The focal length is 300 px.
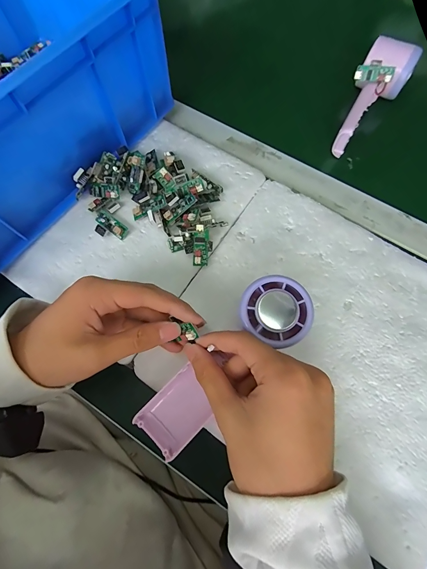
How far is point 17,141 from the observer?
0.775ft

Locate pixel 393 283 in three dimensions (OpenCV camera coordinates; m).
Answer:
(0.177, -0.002, 0.301)

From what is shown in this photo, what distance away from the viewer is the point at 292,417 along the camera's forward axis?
17.4 centimetres

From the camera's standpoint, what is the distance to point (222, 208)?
0.318m

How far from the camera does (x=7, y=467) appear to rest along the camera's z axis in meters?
0.299

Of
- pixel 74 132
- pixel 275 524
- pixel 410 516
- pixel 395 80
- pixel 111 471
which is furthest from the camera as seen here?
pixel 395 80

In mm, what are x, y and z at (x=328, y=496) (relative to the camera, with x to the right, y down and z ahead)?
(63, 117, 170)

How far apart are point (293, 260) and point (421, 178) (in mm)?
738

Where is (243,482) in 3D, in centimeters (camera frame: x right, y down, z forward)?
(1.8, 11.8, 18.3)

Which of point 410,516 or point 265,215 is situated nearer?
point 410,516

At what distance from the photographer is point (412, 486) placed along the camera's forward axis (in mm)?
244

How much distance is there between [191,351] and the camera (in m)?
0.236

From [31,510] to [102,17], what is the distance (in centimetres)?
42.2

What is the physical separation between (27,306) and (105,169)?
0.524 ft

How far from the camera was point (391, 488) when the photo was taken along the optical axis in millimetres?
244

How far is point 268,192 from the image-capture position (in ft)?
1.079

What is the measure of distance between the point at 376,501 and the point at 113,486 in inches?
9.59

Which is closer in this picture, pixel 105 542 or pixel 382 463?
pixel 382 463

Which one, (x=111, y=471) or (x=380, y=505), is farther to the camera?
(x=111, y=471)

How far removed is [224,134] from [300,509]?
367mm

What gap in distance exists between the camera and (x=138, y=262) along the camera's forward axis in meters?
0.300

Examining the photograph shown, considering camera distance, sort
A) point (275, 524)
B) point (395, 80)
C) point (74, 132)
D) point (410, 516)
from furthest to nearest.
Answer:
point (395, 80)
point (74, 132)
point (410, 516)
point (275, 524)

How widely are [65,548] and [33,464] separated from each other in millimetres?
81
